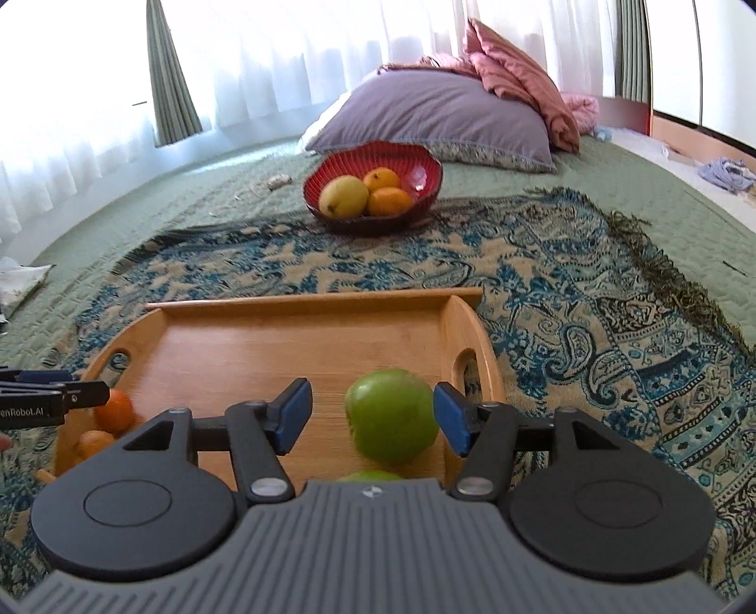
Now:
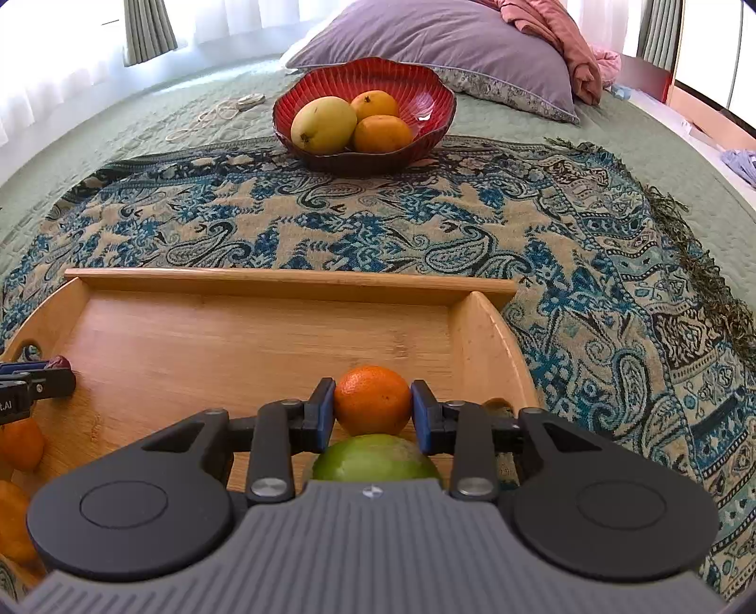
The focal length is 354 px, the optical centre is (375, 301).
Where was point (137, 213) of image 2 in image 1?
[200, 268]
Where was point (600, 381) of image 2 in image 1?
[550, 344]
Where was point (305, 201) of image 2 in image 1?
[334, 255]
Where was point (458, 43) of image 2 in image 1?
[448, 117]
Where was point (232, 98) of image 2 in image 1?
[262, 178]
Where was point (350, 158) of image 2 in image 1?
[366, 222]
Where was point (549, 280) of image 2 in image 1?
[513, 288]
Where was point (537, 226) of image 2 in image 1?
[506, 254]
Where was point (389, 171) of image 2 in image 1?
[395, 230]
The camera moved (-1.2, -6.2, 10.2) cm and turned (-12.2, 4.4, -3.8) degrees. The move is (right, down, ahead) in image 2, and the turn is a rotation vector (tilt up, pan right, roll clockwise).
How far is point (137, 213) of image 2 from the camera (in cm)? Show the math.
Match in image 1: (200, 268)
Lens distortion: too large to triangulate
Estimated depth ~ 32.5 cm
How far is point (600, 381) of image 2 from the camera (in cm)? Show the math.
Match in image 1: (550, 344)
Lens distortion: too large to triangulate
Estimated depth ~ 18.0 cm
